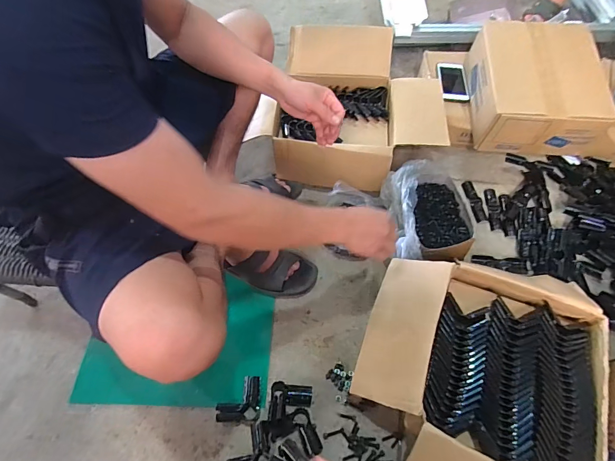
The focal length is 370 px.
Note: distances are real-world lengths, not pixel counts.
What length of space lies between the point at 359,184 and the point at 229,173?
33.8 cm

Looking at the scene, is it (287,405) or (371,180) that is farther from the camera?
(371,180)

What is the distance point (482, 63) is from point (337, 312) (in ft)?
2.361

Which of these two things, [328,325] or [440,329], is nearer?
[440,329]

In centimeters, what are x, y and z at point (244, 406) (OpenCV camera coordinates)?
(-12.4, 34.7, 71.9)

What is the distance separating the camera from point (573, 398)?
61.9 centimetres

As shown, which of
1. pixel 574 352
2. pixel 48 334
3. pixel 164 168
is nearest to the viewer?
pixel 164 168

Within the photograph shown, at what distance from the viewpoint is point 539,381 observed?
2.103 feet

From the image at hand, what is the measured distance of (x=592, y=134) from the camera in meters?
0.852

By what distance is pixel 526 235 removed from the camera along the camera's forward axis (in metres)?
0.888

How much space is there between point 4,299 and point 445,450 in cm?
98.1

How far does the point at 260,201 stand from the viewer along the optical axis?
490 millimetres

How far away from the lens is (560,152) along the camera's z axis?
101.9 cm

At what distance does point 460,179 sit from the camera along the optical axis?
1.010 meters

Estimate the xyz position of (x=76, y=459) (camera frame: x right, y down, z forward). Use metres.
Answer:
(-0.435, 0.431, 0.688)

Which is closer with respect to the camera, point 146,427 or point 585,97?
point 146,427

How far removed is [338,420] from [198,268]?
415mm

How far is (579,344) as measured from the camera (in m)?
0.663

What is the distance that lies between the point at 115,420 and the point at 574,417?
2.723 feet

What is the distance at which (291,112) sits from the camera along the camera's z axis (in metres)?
0.748

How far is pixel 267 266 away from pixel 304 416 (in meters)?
0.314

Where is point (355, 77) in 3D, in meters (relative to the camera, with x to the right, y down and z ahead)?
(0.139, -0.445, 1.061)

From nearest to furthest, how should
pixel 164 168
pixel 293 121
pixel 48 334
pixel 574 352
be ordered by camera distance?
pixel 164 168
pixel 574 352
pixel 48 334
pixel 293 121
